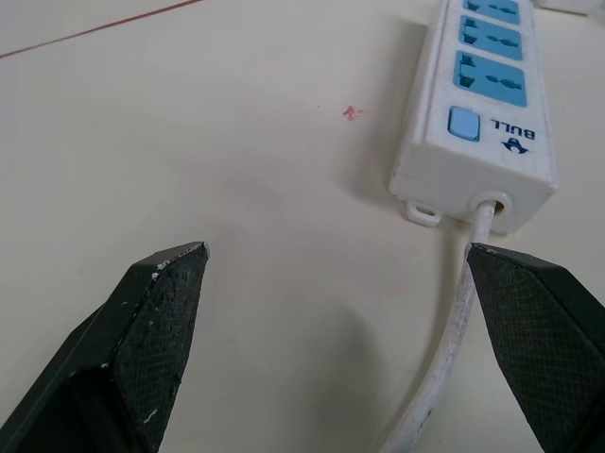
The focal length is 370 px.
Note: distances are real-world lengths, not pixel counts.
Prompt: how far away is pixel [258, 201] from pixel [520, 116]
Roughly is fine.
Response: 4 inches

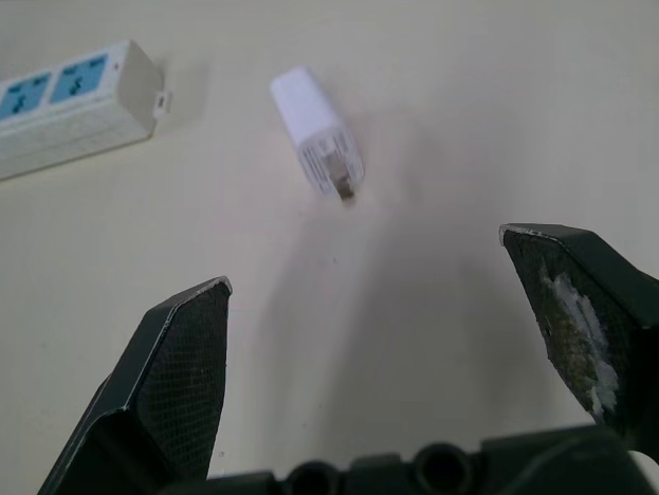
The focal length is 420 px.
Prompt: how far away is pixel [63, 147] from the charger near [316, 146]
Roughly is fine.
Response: 6 inches

